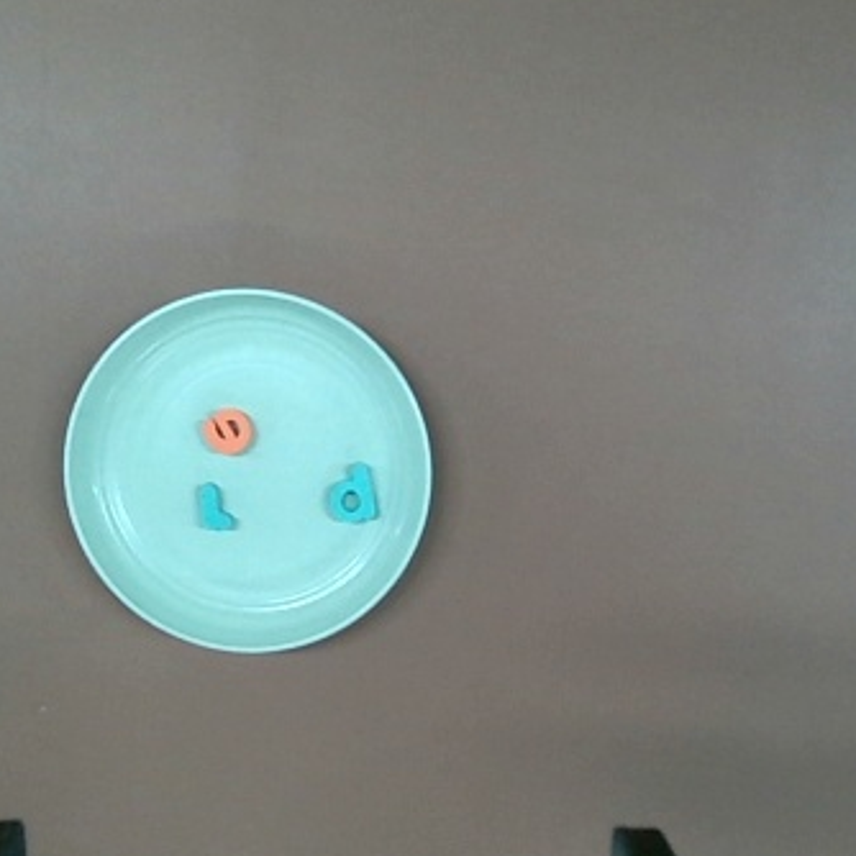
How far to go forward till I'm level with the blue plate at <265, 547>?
401 millimeters
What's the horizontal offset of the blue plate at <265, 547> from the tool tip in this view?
Left: 58 millimeters
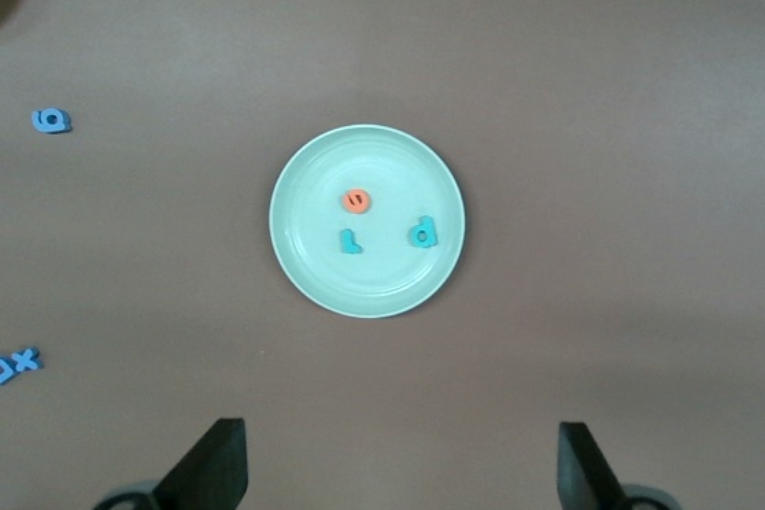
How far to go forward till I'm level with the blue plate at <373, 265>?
406 millimeters
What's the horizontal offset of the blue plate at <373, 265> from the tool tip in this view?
Left: 59 millimeters
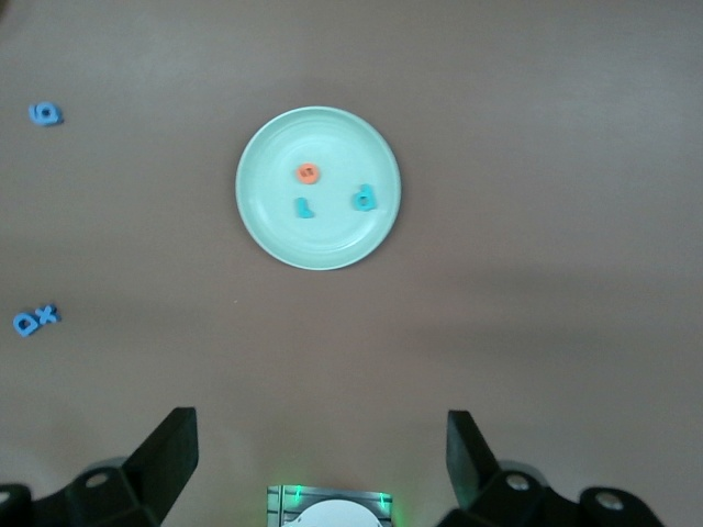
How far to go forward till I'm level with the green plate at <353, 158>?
385 millimeters
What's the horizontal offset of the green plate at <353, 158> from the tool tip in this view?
Right: 13 millimeters
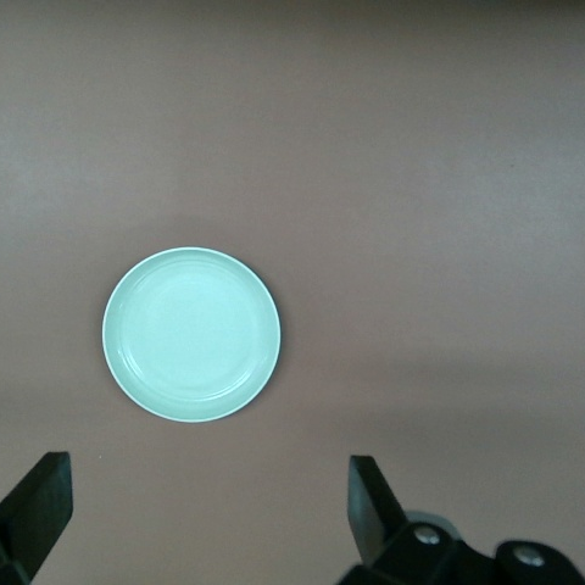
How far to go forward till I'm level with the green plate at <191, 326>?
384 millimeters
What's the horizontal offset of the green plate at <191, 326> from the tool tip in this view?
Left: 48 millimeters
